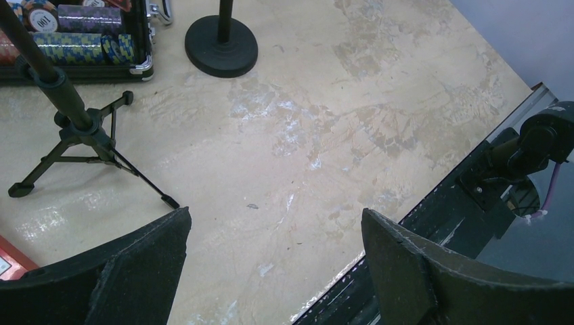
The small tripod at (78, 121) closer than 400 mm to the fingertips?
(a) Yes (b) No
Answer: a
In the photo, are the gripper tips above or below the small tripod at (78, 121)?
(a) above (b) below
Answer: b
